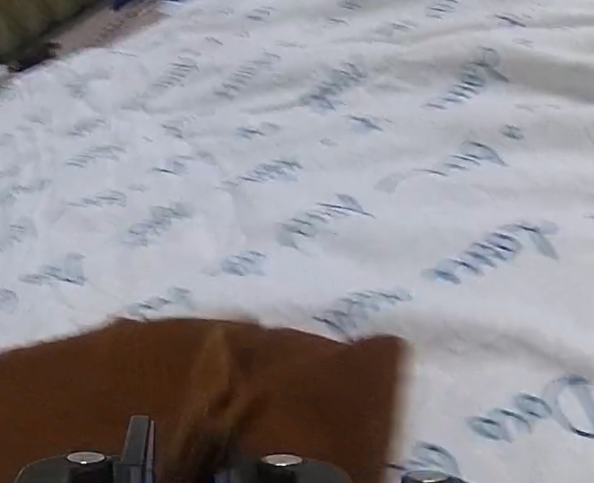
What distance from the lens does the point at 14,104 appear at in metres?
0.58

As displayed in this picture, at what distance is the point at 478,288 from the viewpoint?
21.5cm

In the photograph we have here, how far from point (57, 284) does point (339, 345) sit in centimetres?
17.8

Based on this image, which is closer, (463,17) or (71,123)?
(463,17)

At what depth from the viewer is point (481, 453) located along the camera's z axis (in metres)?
0.17

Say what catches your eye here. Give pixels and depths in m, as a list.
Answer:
- sweater (39, 392): 0.247 m

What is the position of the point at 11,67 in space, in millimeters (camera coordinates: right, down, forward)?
(-530, -338, 1153)

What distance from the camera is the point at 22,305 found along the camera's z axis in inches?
12.54

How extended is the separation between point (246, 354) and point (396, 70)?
0.682 feet

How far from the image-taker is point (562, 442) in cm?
16.0

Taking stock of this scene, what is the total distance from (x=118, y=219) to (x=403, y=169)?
160 mm

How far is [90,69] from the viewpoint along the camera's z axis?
56.9 centimetres

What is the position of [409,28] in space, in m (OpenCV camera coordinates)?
(0.073, -0.132, 0.398)

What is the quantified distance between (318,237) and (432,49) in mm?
151

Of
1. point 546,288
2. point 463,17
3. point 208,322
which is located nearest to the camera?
point 546,288

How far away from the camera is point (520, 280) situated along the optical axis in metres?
0.21

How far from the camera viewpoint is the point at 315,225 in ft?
0.92

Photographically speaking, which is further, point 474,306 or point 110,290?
point 110,290
